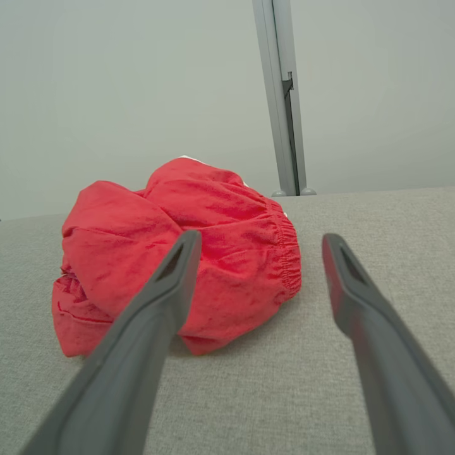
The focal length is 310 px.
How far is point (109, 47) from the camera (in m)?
0.642
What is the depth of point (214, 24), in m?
0.585
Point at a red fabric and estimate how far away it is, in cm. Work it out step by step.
Pixel: (124, 225)
Endpoints: (64, 257), (299, 255)
Span in the image = √((299 - 64)² + (257 - 255)²) = 235 px
Real span ≈ 15.9 cm
Depth = focal length · real span / span in the image = 310 · 15.9 / 235 = 21.0 cm
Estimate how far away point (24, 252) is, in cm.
40.6
